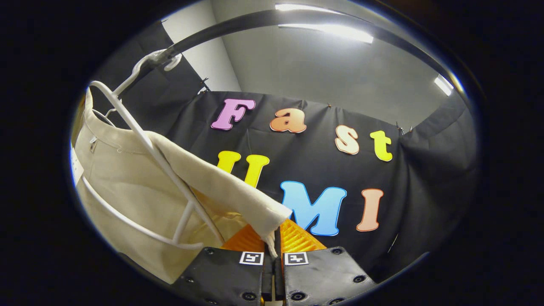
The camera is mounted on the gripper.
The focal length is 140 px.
How far is point 307,97 from where the picture was taken? I need it in centimeters.
218.0
Which is closer to where the photo was taken from, point 189,88 or point 273,116?
point 273,116
Quick one: depth of point 222,136? I need it in centimeters.
84.8
Is the camera more than 200 cm away from point 340,115?
No.
Tell me the distance from the viewpoint to point 241,95. I need it in centimeters.
106.4
In this picture, how far from the camera is point 259,67? I need it in centimeters.
182.4
